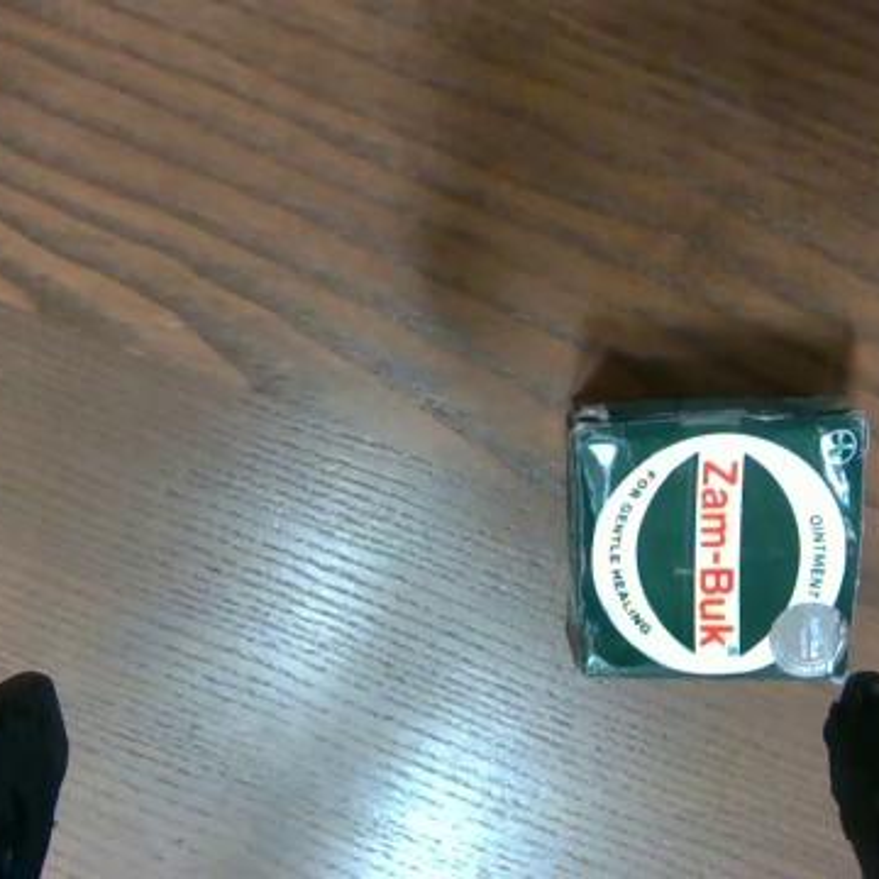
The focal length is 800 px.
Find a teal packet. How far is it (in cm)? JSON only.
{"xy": [716, 487], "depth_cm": 17.4}
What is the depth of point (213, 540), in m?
0.21
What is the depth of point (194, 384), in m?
0.21
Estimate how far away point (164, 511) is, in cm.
21.5
